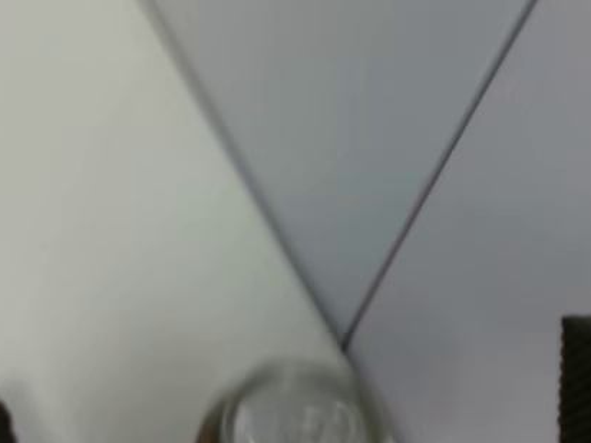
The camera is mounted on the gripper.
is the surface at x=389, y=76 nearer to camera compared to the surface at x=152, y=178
Yes.
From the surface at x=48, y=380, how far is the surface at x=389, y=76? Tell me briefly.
My estimate is 19.0 centimetres.
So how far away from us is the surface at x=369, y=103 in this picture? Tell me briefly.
The surface at x=369, y=103 sits about 37.2 centimetres away.
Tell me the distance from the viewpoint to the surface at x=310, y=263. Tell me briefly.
It's roughly 44.2 centimetres from the lens.
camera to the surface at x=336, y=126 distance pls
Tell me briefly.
It's 39.7 centimetres away.
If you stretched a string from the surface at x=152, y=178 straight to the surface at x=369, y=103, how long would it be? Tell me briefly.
Best guess: 13.8 centimetres.
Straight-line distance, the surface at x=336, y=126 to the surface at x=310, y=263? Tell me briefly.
I get 8.0 centimetres.
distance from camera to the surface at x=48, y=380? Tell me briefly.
Depth: 36.8 centimetres.
